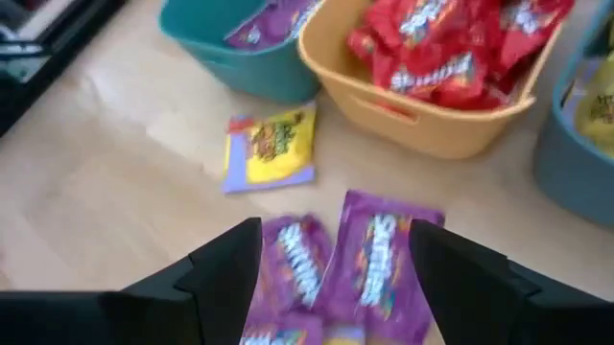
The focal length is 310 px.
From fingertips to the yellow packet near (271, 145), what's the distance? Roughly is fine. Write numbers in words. Sixteen centimetres
